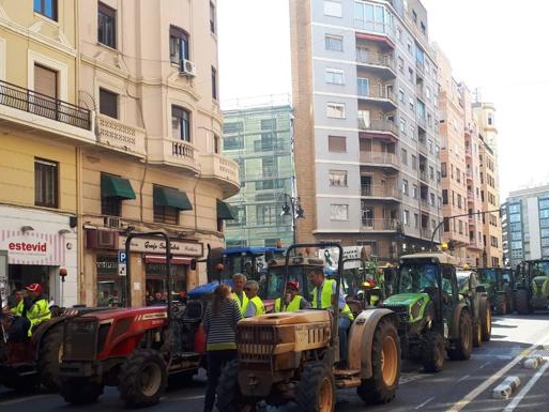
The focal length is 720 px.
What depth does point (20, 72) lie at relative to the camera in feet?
69.8

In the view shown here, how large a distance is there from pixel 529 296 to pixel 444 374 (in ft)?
66.6

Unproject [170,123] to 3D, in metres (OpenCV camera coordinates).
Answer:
(-3.91, -3.11, 27.27)

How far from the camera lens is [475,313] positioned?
17607 millimetres

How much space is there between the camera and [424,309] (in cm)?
1402

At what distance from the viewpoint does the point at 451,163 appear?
7577 centimetres

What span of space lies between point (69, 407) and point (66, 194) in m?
13.1

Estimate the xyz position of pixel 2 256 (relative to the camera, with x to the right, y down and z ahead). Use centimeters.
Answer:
(-673, 125, 1798)

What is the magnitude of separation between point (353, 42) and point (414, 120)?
11.9m

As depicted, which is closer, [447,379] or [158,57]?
[447,379]

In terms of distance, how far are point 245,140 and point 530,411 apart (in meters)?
47.4

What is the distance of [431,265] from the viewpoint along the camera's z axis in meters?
14.9

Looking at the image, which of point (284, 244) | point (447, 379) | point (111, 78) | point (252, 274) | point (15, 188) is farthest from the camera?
point (284, 244)

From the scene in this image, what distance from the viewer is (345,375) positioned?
916 centimetres

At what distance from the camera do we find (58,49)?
74.9 feet

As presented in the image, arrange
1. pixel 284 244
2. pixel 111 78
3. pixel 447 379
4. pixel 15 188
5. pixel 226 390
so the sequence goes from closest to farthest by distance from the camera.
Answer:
pixel 226 390 < pixel 447 379 < pixel 15 188 < pixel 111 78 < pixel 284 244

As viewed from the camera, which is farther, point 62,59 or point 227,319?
point 62,59

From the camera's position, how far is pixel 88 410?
10.3 m

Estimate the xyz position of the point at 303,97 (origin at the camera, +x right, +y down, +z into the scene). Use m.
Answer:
(2.17, -8.10, 53.97)

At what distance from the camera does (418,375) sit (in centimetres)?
1284

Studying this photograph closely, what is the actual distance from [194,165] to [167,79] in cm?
339

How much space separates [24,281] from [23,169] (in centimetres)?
337

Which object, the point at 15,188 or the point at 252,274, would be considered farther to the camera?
the point at 15,188
